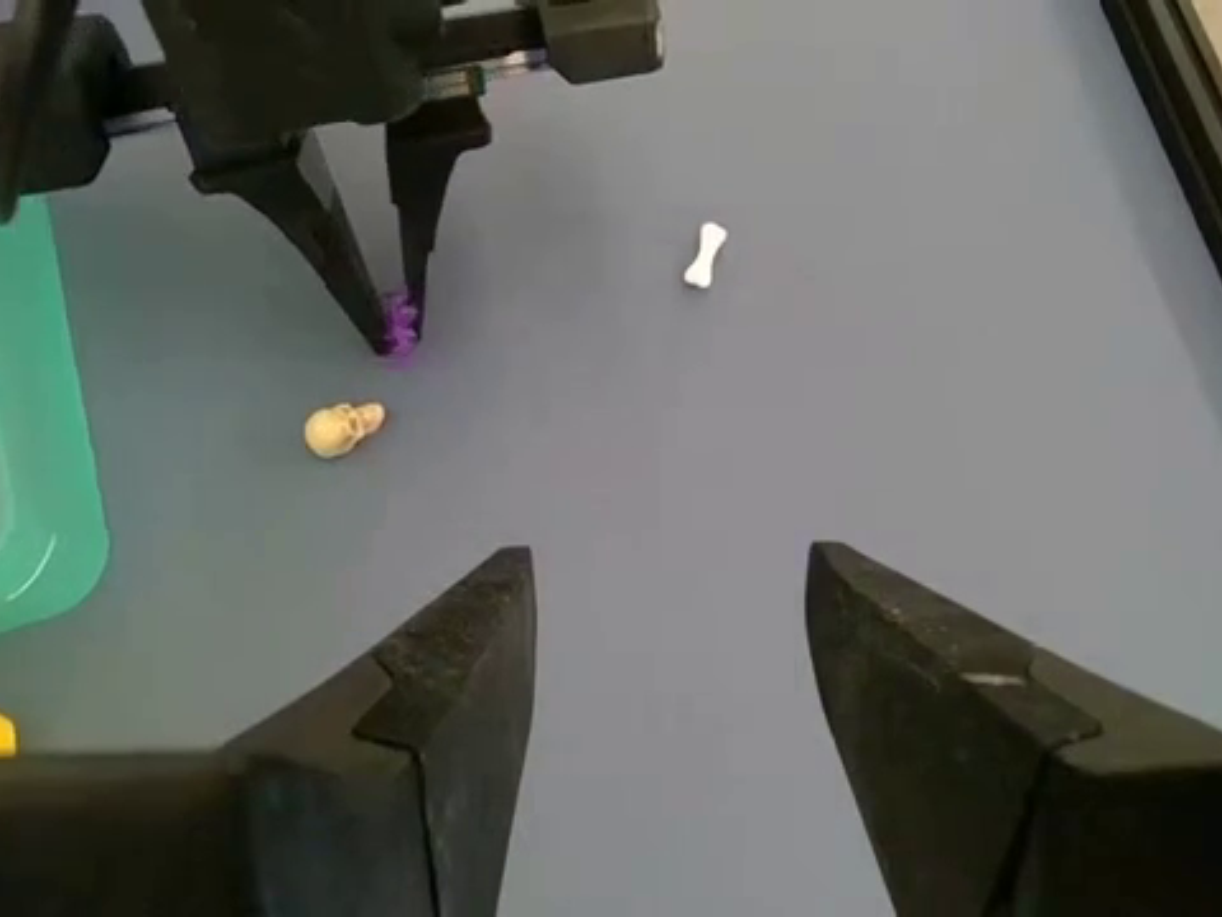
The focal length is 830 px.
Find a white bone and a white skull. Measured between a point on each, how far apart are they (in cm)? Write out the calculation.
White bone: pixel (711, 238), depth ≈ 29.5 cm
White skull: pixel (339, 429), depth ≈ 25.7 cm
Gap in the image plane ≈ 14.0 cm
Depth gap = 29.5 - 25.7 = 3.8 cm
Straight-line distance = √(gap in the image plane² + depth gap²) = √(14.0² + 3.8²) = 14.5 cm
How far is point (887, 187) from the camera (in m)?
0.315
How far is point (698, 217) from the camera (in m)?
0.304
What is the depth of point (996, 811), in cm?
6.5
